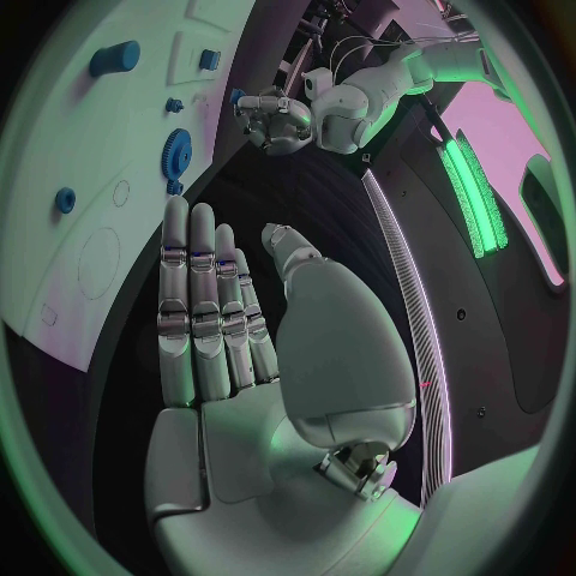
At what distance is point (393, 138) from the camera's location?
64.27 inches

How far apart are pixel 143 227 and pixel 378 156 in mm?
2899

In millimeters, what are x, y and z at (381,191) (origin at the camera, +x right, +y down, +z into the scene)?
(1335, -1063, 1825)

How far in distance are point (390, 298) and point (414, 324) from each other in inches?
12.01

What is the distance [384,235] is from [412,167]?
0.773 metres

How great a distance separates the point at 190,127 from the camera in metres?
0.180

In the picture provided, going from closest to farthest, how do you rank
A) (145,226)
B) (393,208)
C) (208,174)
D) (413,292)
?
1. (145,226)
2. (208,174)
3. (413,292)
4. (393,208)

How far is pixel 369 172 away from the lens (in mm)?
2133

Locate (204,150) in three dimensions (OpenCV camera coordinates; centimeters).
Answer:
(-16.2, -22.7, 26.4)

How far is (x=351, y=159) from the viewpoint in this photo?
7.078 feet

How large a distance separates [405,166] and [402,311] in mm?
1447

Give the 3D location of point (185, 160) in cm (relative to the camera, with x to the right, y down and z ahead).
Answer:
(-14.6, -15.4, 18.7)

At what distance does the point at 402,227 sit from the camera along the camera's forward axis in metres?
1.422

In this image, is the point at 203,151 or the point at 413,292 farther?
the point at 413,292

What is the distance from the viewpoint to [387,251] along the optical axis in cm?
152.8

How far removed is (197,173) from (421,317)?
1.605 meters

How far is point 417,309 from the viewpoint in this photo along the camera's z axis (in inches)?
44.14

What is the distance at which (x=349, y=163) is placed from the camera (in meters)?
2.219

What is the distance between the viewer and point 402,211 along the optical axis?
1.435 meters

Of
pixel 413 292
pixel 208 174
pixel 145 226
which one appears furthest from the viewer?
pixel 413 292

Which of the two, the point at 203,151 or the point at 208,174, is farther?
the point at 208,174

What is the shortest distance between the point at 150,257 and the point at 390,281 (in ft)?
5.306
